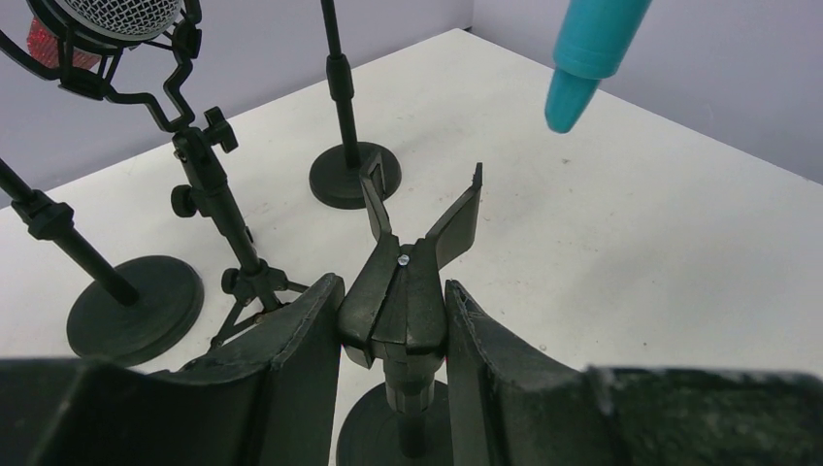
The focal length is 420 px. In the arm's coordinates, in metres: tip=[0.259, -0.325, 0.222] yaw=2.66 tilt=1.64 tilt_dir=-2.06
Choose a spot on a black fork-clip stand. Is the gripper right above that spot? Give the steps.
Black fork-clip stand: at (408, 282)
Where the gripper would land: (394, 285)
Offset right in the picture ≈ 0.005 m
Offset up in the picture ≈ -0.008 m
Picture right, in the arm's axes = (cos(yaw), sin(yaw)) = (cos(2.66), sin(2.66)) = (-0.886, 0.463)
Picture up, in the arm's axes = (-sin(yaw), cos(yaw)) = (-0.463, -0.886)
Move = offset right * picture right + offset up * picture up = 0.005 * (-0.886, 0.463) + (-0.008) * (-0.463, -0.886) = (-0.001, 0.009) m
Target = tip + move = (0.259, -0.325) + (-0.001, 0.009) = (0.258, -0.316) m
Distance to move = sqrt((-0.001)^2 + 0.009^2) = 0.009 m
Lined up (within 0.02 m)? 0.009 < 0.02, so yes
